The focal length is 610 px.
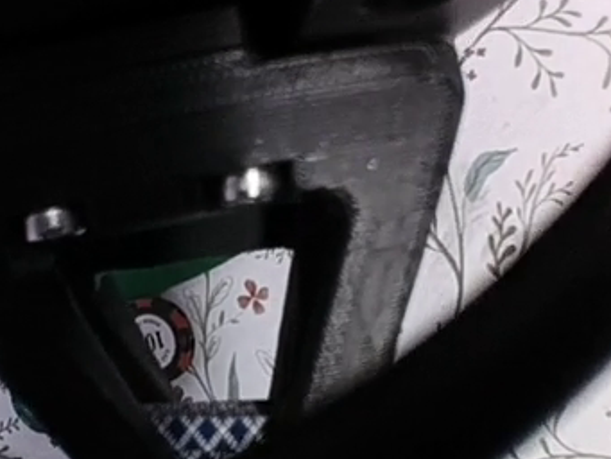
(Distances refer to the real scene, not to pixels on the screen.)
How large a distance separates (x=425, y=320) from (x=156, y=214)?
187 mm

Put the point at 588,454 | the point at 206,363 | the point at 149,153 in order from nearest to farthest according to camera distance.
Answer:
the point at 149,153 < the point at 588,454 < the point at 206,363

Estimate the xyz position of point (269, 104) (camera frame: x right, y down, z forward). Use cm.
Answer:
(-0.4, -1.3, 6.1)

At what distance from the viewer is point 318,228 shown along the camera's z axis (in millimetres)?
75

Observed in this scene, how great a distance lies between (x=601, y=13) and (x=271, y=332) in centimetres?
19.1

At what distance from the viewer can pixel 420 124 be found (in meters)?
0.064

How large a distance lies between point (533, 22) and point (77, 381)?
22.1 centimetres

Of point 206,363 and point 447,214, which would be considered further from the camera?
point 206,363

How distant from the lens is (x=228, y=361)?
0.261m

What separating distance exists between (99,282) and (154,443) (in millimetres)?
27

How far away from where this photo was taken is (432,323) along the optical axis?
0.779 ft

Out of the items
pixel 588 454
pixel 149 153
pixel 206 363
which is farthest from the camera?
pixel 206 363

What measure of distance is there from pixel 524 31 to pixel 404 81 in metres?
0.192

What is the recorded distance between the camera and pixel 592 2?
21.8cm

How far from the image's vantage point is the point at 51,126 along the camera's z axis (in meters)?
0.058

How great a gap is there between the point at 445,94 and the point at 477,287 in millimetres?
181

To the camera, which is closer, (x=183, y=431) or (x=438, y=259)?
(x=183, y=431)

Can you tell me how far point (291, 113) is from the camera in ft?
0.203

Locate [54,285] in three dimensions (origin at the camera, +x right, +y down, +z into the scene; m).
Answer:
(-0.028, 0.006, 0.065)

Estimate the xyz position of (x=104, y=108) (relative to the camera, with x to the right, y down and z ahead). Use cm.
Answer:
(-2.0, -1.2, 5.8)

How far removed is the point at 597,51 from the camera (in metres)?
0.218

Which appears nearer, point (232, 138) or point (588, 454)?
point (232, 138)

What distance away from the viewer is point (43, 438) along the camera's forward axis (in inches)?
11.46
